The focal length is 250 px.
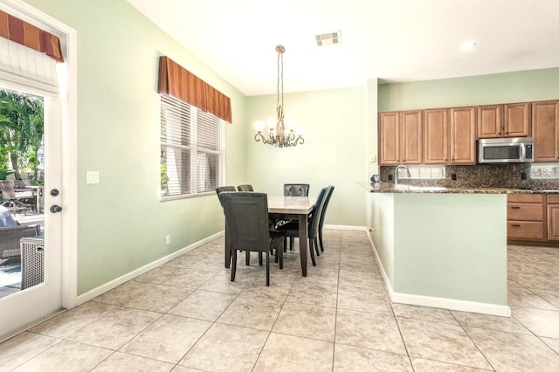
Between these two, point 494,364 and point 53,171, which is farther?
point 53,171

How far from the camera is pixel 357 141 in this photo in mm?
5000

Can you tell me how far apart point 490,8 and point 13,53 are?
436cm

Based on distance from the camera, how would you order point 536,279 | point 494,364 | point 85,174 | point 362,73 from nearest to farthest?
point 494,364 → point 85,174 → point 536,279 → point 362,73

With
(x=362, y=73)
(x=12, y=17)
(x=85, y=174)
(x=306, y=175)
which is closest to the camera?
(x=12, y=17)

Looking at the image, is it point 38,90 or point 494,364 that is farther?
point 38,90

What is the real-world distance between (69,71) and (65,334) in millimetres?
2027

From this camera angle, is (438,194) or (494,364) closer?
(494,364)

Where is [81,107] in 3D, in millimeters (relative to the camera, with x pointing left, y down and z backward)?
(1724, -681, -2156)

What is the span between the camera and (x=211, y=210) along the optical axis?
430 centimetres

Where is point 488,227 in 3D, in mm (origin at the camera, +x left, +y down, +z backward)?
(-1678, 333, -1985)

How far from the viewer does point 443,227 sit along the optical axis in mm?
2074

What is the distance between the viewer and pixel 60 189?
205 centimetres

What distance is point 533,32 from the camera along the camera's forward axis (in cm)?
313

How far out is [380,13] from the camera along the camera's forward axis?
109 inches

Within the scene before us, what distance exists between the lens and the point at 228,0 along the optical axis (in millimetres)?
2551

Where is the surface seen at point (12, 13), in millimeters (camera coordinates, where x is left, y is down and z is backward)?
(1872, -1210, -1736)

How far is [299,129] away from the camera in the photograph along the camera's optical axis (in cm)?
357

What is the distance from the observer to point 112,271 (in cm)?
245

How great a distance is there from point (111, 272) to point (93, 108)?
156 centimetres

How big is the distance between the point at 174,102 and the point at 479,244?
12.3ft

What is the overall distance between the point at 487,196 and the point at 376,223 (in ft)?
4.94

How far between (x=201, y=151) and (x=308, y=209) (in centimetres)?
232
